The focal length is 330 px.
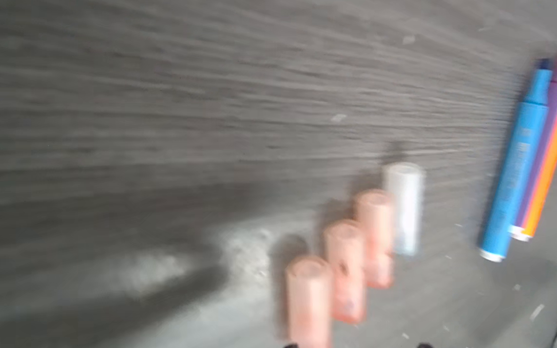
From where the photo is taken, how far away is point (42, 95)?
0.079 meters

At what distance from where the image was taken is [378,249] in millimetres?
124

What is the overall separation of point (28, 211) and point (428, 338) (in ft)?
0.675

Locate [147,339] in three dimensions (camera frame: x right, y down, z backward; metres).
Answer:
(-0.035, 0.044, -0.103)

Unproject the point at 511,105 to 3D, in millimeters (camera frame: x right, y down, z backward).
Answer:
(142, -40, -173)

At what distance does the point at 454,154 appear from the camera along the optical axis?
0.156 metres

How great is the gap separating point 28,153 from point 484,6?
0.171 m

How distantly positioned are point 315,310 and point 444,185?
0.095m

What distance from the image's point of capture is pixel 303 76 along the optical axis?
10.4 centimetres

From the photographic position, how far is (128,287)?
0.097 metres

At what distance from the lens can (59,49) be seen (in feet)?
0.256

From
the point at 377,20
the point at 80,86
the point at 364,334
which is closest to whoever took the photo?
the point at 80,86

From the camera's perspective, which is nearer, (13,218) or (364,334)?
(13,218)

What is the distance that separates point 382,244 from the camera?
12.4 centimetres

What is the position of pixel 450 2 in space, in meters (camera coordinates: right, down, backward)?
(0.072, -0.068, -0.126)

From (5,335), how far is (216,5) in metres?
0.085

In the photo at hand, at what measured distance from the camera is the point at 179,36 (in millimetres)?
86

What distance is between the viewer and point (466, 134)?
15.6 centimetres

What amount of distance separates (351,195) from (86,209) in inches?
3.25

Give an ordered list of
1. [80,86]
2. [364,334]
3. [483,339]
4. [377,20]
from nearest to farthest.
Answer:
1. [80,86]
2. [377,20]
3. [364,334]
4. [483,339]

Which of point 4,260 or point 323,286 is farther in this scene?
point 323,286

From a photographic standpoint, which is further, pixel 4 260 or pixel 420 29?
pixel 420 29

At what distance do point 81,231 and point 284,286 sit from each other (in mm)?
64
